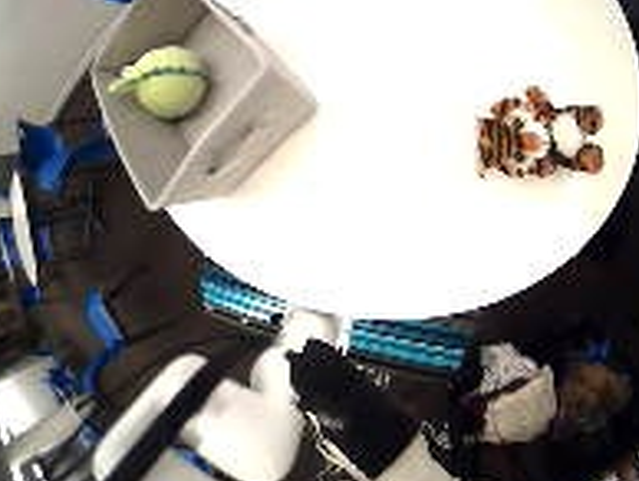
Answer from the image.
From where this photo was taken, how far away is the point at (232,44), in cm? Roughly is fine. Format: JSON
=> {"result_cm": 34}
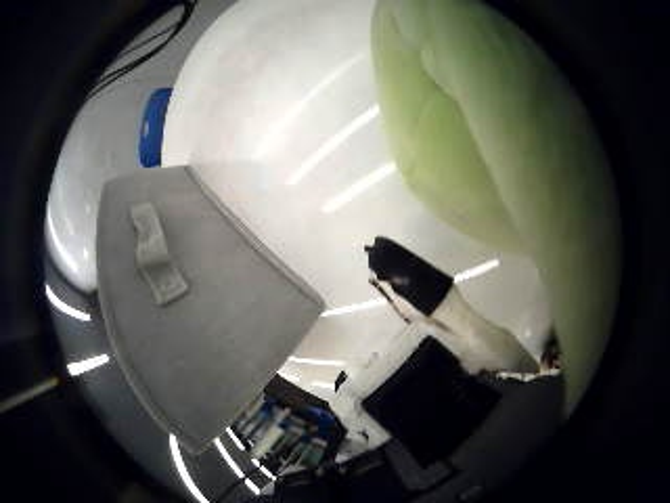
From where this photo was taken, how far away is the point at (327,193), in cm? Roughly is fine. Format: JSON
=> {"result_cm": 11}
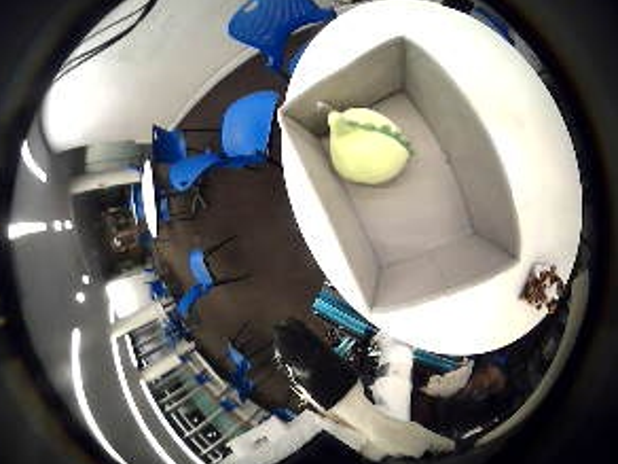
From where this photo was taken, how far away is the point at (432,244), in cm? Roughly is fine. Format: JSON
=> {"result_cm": 27}
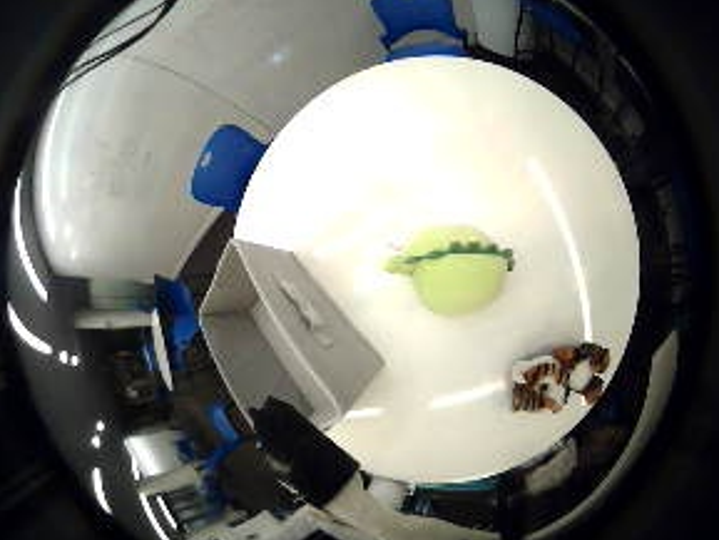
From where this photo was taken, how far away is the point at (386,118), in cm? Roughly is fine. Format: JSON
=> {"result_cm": 34}
